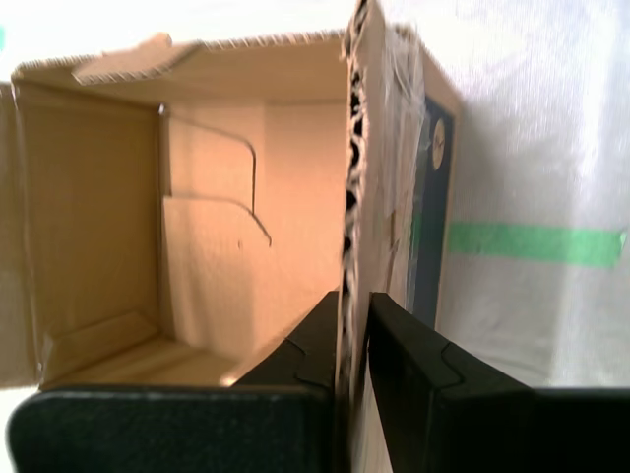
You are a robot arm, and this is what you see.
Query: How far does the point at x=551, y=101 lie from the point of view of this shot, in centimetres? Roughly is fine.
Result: 19 centimetres
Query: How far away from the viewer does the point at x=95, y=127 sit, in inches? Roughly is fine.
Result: 10 inches
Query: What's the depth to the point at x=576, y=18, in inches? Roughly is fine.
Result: 7 inches
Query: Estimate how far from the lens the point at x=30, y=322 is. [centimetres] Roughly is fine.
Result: 24 centimetres
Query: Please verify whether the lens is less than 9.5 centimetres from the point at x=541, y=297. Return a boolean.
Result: False
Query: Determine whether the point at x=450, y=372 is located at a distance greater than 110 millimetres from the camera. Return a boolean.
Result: False
